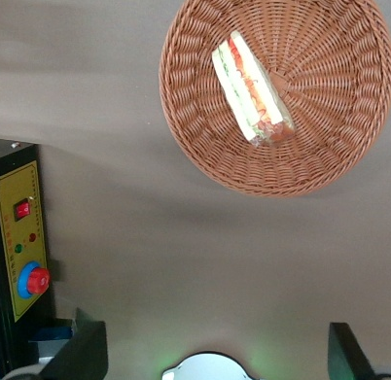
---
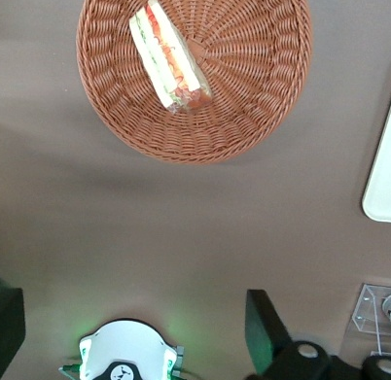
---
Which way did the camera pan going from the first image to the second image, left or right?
right
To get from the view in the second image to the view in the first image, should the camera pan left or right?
left
